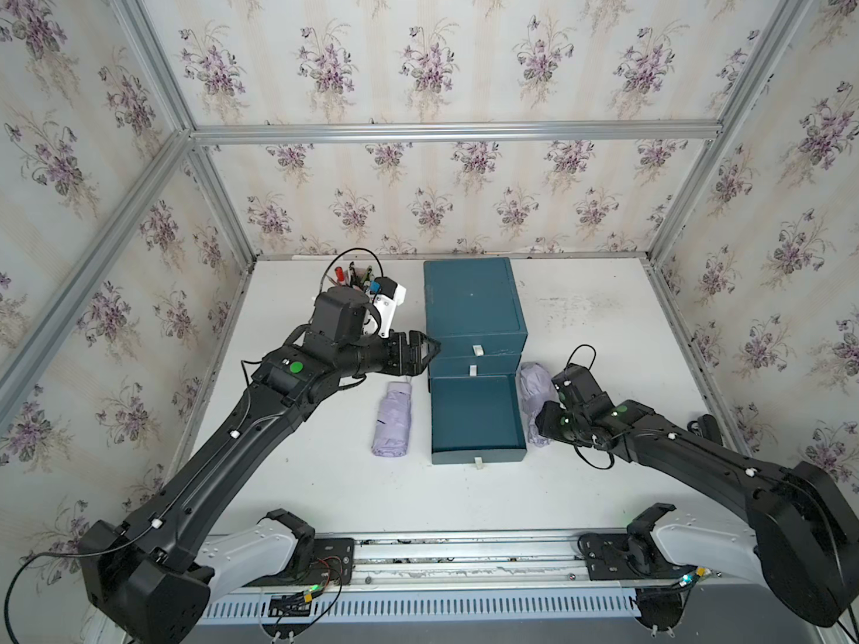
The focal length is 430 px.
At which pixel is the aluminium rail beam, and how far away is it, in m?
(511, 561), 0.761 m
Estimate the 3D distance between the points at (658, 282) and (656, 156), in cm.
36.6
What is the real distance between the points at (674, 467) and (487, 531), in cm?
38.3
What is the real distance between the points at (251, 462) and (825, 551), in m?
0.596
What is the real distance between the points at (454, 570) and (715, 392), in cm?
73.2
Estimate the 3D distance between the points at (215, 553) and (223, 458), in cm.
15.8
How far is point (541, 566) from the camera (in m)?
0.747
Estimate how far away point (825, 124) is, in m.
0.766
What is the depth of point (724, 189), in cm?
100.8
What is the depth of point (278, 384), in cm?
49.2
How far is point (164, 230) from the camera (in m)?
0.905
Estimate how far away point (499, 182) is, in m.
1.103
